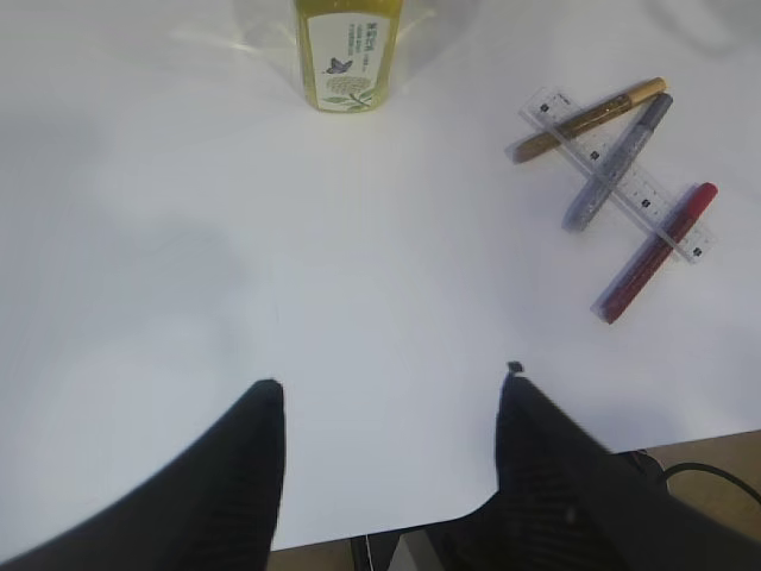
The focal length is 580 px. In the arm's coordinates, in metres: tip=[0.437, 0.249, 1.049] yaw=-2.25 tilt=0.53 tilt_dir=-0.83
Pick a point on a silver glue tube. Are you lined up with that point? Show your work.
Silver glue tube: at (601, 187)
Where the gripper would land: (347, 376)
Gap right in the image ~ 0.183 m
Gap up in the image ~ 0.139 m
Image right, in the arm's axes = (cos(yaw), sin(yaw)) = (cos(-2.25), sin(-2.25)) = (-0.628, -0.778)
Image up, in the arm's axes = (-sin(yaw), cos(yaw)) = (0.778, -0.628)
Move = gap right * image right + gap up * image up = 0.183 * (-0.628, -0.778) + 0.139 * (0.778, -0.628) = (-0.007, -0.230) m
Target = tip + move = (0.437, 0.249) + (-0.007, -0.230) = (0.430, 0.019) m
Length of the move = sqrt((-0.007)**2 + (-0.230)**2) = 0.230 m
Lined up (within 0.02 m)? 0.230 >= 0.02, so no
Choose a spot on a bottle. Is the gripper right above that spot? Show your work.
Bottle: at (347, 36)
Where the gripper would land: (347, 376)
Gap right in the image ~ -0.008 m
Gap up in the image ~ 0.188 m
Image right, in the arm's axes = (cos(yaw), sin(yaw)) = (cos(-2.25), sin(-2.25)) = (-0.628, -0.778)
Image up, in the arm's axes = (-sin(yaw), cos(yaw)) = (0.778, -0.628)
Move = gap right * image right + gap up * image up = -0.008 * (-0.628, -0.778) + 0.188 * (0.778, -0.628) = (0.151, -0.112) m
Target = tip + move = (0.437, 0.249) + (0.151, -0.112) = (0.588, 0.137) m
Length of the move = sqrt(0.151**2 + (-0.112)**2) = 0.188 m
Lined up (within 0.02 m)? 0.188 >= 0.02, so no
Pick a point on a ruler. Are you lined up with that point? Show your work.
Ruler: at (646, 201)
Where the gripper would land: (347, 376)
Gap right in the image ~ 0.220 m
Gap up in the image ~ 0.132 m
Image right, in the arm's axes = (cos(yaw), sin(yaw)) = (cos(-2.25), sin(-2.25)) = (-0.628, -0.778)
Image up, in the arm's axes = (-sin(yaw), cos(yaw)) = (0.778, -0.628)
Move = gap right * image right + gap up * image up = 0.220 * (-0.628, -0.778) + 0.132 * (0.778, -0.628) = (-0.035, -0.254) m
Target = tip + move = (0.437, 0.249) + (-0.035, -0.254) = (0.402, -0.005) m
Length of the move = sqrt((-0.035)**2 + (-0.254)**2) = 0.256 m
Lined up (within 0.02 m)? 0.256 >= 0.02, so no
